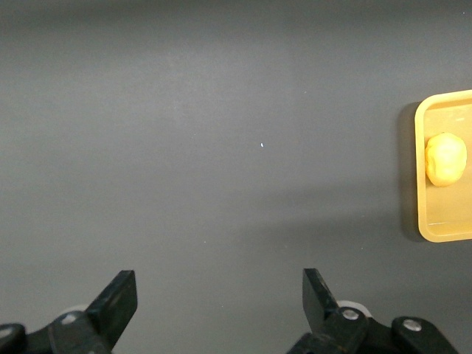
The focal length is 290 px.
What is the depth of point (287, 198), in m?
0.542
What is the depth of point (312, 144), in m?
0.524
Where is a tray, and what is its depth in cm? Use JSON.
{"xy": [422, 184], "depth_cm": 50.3}
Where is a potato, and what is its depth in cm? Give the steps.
Location: (445, 159)
Endpoints: (446, 132), (446, 186)
Apparent size = 186 - 132 = 54 px
Real size ~ 9.1 cm
Distance = focal length * real size / apparent size = 290 * 9.1 / 54 = 48.9 cm
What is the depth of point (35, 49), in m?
0.516
